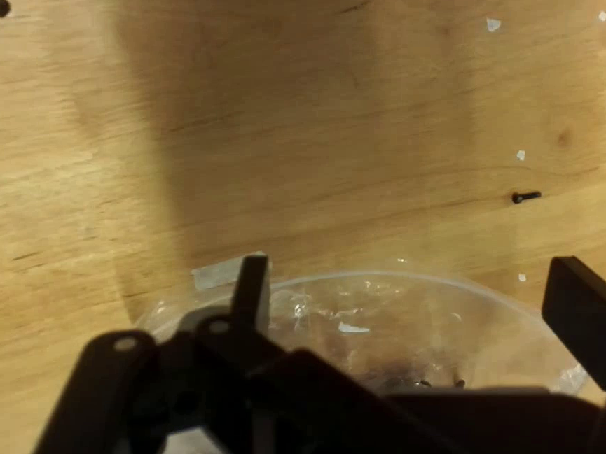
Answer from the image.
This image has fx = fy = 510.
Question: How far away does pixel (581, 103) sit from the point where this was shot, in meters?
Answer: Looks like 0.285 meters.

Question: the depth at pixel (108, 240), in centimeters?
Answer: 26.4 centimeters.

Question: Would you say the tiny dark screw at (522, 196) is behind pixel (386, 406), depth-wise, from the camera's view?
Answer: yes

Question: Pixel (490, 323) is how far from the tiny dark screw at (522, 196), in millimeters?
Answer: They're about 82 millimeters apart.

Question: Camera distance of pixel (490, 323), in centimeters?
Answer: The depth is 31.8 centimeters.

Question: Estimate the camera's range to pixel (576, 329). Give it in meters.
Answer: Roughly 0.142 meters.

